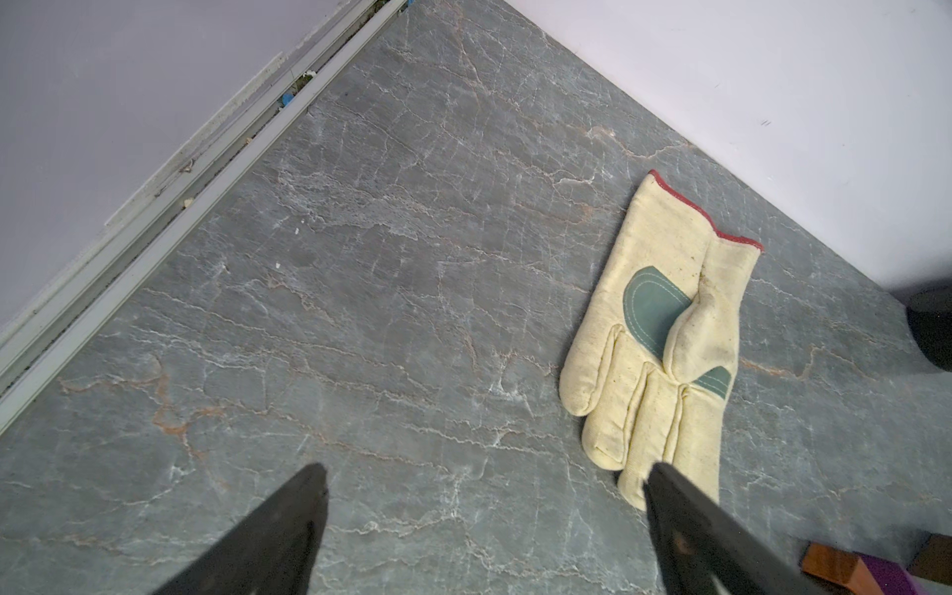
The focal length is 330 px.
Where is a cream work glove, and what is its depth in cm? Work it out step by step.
Pixel: (664, 333)
Endpoints: (627, 499), (682, 196)
Apparent size = √((682 - 627)² + (499 - 196)²) = 308 px
Real size ≈ 24.7 cm
Distance from the camera = focal length · real size / apparent size = 330 · 24.7 / 308 = 26.5 cm
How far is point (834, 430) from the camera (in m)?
0.311
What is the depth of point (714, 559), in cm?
6.8
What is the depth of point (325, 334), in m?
0.203
